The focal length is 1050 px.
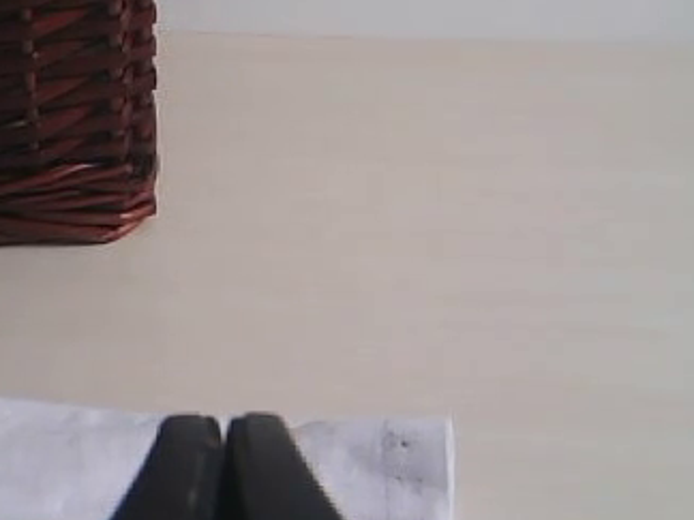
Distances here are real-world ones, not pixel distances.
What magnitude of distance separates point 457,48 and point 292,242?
0.243 m

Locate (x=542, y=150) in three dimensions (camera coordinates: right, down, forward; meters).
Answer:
(0.102, -0.058, 0.569)

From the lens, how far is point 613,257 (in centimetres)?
49.2

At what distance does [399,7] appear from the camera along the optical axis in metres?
0.666

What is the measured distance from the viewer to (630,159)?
0.566m

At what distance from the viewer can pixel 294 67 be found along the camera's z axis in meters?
0.633

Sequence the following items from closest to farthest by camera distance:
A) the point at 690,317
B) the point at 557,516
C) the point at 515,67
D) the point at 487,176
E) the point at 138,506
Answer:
the point at 138,506, the point at 557,516, the point at 690,317, the point at 487,176, the point at 515,67

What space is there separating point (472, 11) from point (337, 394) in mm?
347

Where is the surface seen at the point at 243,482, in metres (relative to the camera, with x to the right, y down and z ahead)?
(-0.010, 0.021, 0.099)

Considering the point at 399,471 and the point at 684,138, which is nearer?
the point at 399,471

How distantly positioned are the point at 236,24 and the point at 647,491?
408mm

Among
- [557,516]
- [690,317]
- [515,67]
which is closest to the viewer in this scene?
[557,516]

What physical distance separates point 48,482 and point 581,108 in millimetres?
381

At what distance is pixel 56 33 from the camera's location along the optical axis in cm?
41.5

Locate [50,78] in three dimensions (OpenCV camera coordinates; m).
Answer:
(-0.123, -0.076, 0.426)

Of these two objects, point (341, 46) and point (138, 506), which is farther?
point (341, 46)

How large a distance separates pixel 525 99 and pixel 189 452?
1.762 ft

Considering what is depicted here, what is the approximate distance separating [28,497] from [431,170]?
0.277 meters

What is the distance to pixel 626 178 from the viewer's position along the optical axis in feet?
1.803

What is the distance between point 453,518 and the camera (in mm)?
361

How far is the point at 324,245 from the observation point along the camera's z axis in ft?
1.585

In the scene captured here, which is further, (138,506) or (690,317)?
(690,317)

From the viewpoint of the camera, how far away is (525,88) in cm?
62.7
